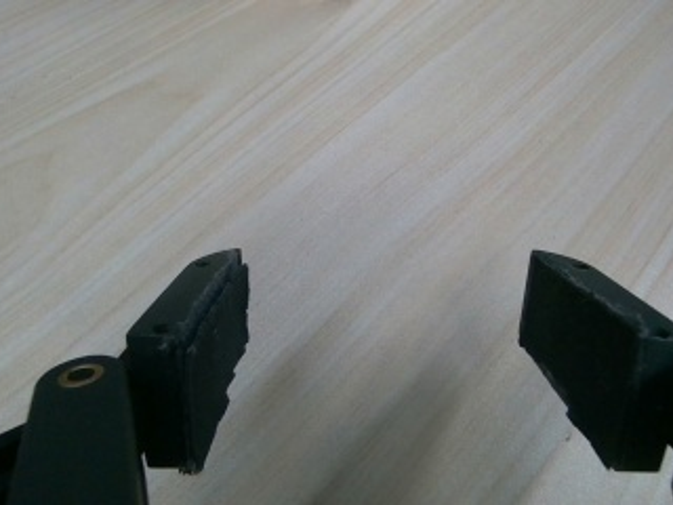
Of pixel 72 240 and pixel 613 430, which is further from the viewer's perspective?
pixel 72 240

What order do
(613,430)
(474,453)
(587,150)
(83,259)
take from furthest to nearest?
(587,150) > (83,259) > (474,453) > (613,430)

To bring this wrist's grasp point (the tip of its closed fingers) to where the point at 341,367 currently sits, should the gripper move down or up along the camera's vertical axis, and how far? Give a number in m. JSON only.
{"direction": "down", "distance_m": 0.024}

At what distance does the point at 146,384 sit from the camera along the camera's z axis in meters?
0.069

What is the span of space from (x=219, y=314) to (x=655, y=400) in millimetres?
69

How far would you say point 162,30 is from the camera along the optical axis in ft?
0.605

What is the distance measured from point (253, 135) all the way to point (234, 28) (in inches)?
2.25

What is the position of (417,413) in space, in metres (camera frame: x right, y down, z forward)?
(0.022, 0.043, 0.121)

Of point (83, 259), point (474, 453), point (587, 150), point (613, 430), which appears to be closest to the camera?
point (613, 430)

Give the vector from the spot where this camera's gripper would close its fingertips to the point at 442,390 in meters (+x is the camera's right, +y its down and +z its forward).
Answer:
(0.017, 0.030, 0.011)

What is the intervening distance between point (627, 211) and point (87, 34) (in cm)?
21.3

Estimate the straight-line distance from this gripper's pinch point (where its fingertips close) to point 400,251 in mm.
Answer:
31

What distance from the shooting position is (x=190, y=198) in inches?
5.88

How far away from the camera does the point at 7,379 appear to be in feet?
0.404

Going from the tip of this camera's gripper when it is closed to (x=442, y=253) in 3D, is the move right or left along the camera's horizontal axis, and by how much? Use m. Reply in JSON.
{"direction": "right", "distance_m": 0.021}

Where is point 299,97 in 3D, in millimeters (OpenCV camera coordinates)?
(-14, -57, 170)

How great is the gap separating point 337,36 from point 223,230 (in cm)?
9.7

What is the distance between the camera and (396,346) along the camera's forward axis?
0.129 m

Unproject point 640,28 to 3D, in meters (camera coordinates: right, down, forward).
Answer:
(0.130, -0.096, 0.191)

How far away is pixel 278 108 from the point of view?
6.59 inches

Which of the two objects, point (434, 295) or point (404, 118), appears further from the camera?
point (404, 118)

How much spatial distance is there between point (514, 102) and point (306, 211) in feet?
0.299

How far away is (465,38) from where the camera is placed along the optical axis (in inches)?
7.31

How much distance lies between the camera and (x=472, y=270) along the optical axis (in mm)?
140

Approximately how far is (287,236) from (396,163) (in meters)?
0.046

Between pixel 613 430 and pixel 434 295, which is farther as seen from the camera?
pixel 434 295

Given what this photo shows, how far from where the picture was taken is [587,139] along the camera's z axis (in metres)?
0.163
